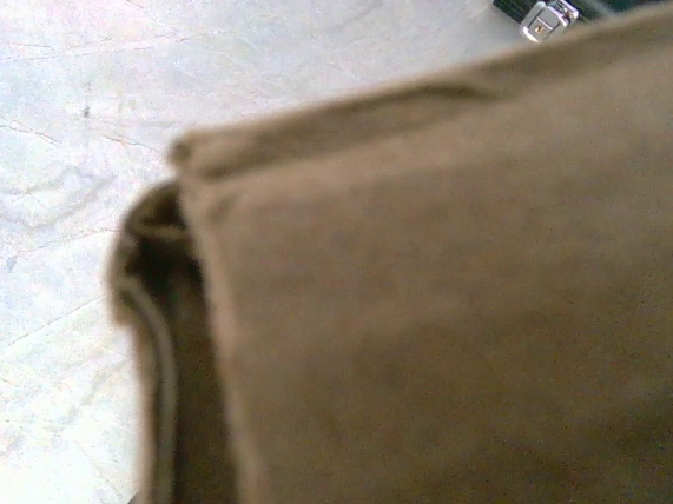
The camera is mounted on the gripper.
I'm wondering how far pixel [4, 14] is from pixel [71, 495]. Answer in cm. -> 32.6 centimeters
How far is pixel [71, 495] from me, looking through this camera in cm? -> 28.5 centimeters
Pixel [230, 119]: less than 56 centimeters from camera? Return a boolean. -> True
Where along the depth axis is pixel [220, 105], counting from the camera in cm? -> 31.9 centimeters
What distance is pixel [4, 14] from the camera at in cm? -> 32.2 centimeters
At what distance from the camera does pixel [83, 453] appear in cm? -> 28.8 centimeters
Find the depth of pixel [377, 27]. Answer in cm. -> 33.0 centimeters
